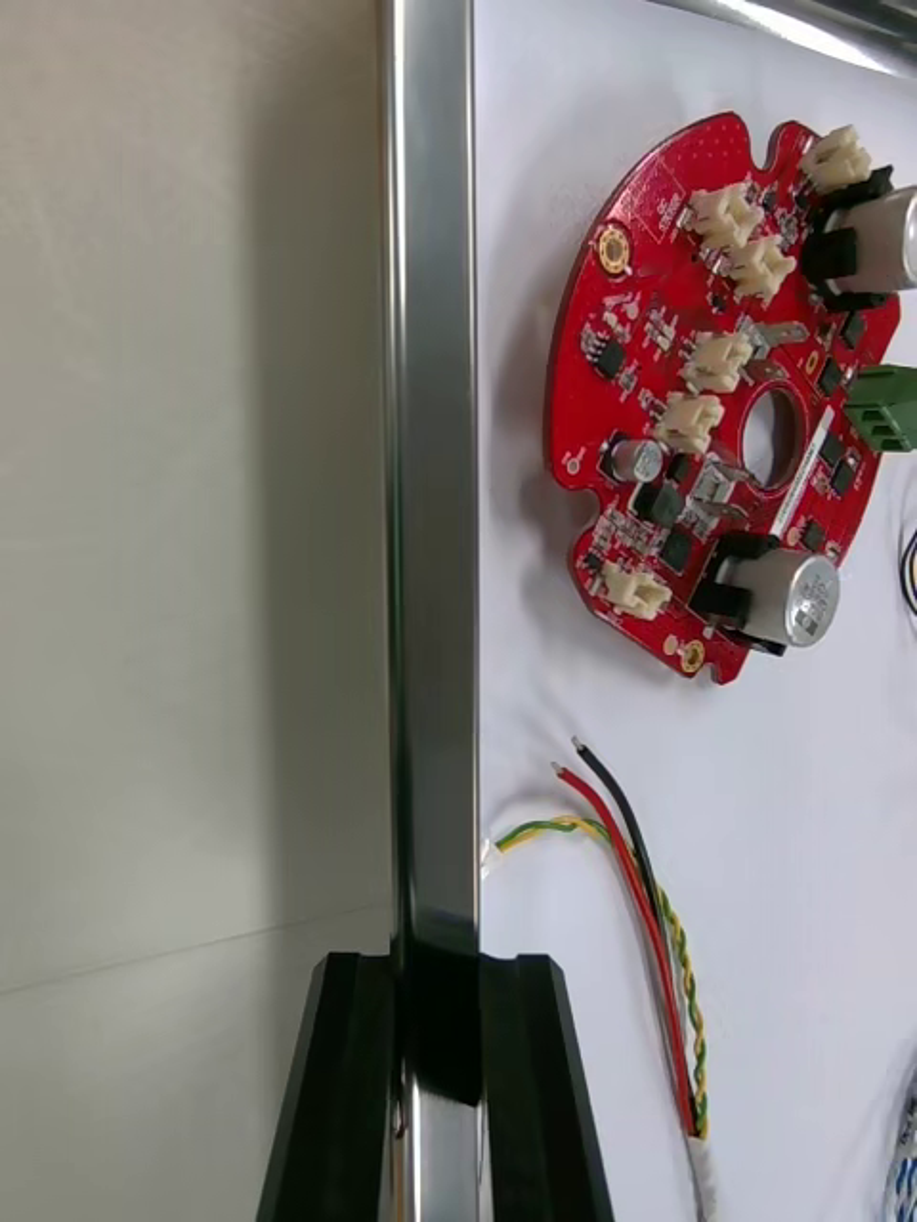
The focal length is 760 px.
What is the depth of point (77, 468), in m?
0.121
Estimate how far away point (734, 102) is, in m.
0.172
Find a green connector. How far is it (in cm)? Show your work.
Pixel: (879, 405)
Opposite edges: (880, 365), (880, 451)
Span in pixels = 451 - 365 = 86 px
Real span ≈ 2.1 cm
Distance = focal length * real span / span in pixels = 760 * 2.1 / 86 = 18.6 cm
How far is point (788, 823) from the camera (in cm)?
22.5
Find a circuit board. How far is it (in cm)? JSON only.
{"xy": [654, 291], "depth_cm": 15.2}
